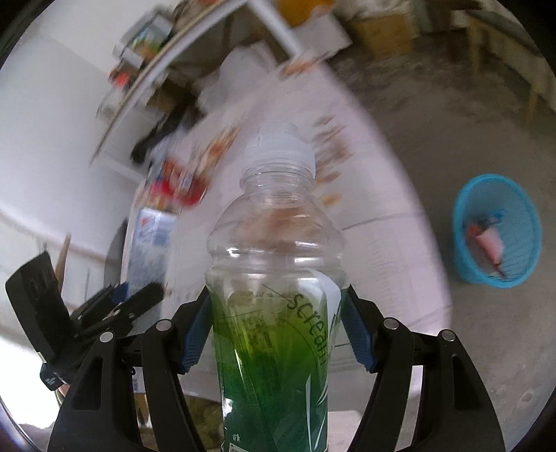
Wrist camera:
What is the distance between the camera and the green label at [278, 296]? Round it. 3 inches.
From where this photo was taken, how far away is point [264, 357]? Round it. 3 inches.
If I drew a straight line from the green label at [278, 296] to point [317, 191], how long would it be? Round it. 6 inches.
I'm trying to tell which is farther from the camera, point [317, 191] or point [428, 285]. Point [317, 191].
